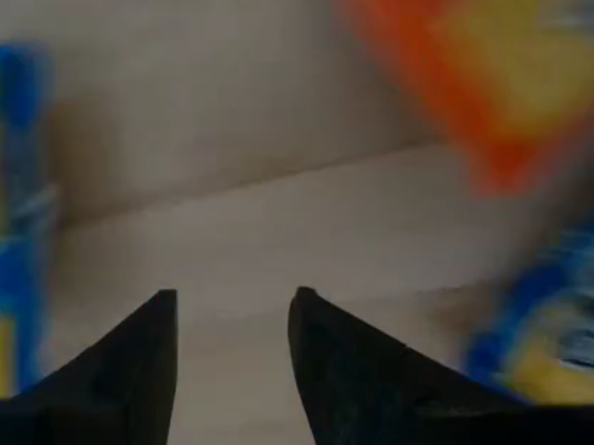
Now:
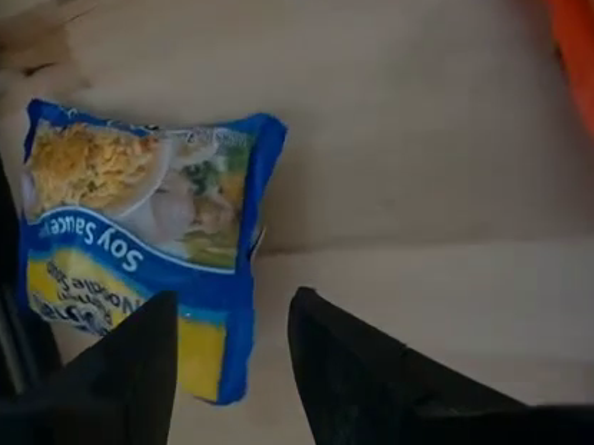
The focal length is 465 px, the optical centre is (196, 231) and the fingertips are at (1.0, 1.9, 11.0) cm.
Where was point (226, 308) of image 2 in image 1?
[6, 296]
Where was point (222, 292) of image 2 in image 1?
out of view
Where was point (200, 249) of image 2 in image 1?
out of view
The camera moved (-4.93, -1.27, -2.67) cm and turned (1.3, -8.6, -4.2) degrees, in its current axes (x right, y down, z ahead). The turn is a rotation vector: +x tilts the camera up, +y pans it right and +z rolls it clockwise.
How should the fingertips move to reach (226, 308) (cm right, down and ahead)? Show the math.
In image 1: (6, 296)
Lens distortion: small
Without the rotation = (6, 296) rotated by (-1.3, 8.6, 4.2) degrees = (78, 292)
Disparity in x = 78 − 226 = -148 px
Pixels from centre = 78 − 196 = -118 px
Depth = (focal length × move right − pixels from centre × move ahead) / disparity = (465 × (-4.93) − (-118) × (-2.67)) / (-148) = (-2292.45 − 315.06) / (-148) = -2607.51 / (-148) = 17.6 cm
Right of the camera = (x − centre x) × depth / focal length = (226 − 196) × 17.6 / 465 = 1.1 cm
Down from the camera = (y − centre y) × depth / focal length = (308 − 231) × 17.6 / 465 = 2.9 cm
Offset = (right, down, depth) − fingertips = (1.1, 2.9, 17.6) − (1.0, 1.9, 11.0) = (0.1, 1.0, 6.6) cm
Between the fingers? no
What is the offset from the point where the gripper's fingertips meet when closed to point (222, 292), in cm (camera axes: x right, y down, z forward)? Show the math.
In image 1: out of view, so can't triangulate
Estimated depth ≈ 17.8 cm
Right of the camera = (x − centre x) × depth / focal length = (222 − 196) × 17.8 / 465 = 1.0 cm
Down from the camera = (y − centre y) × depth / focal length = (292 − 231) × 17.8 / 465 = 2.3 cm
Offset = (right, down, depth) − fingertips = (1.0, 2.3, 17.8) − (1.0, 1.9, 11.0) = (0.0, 0.4, 6.8) cm
Between the fingers? no
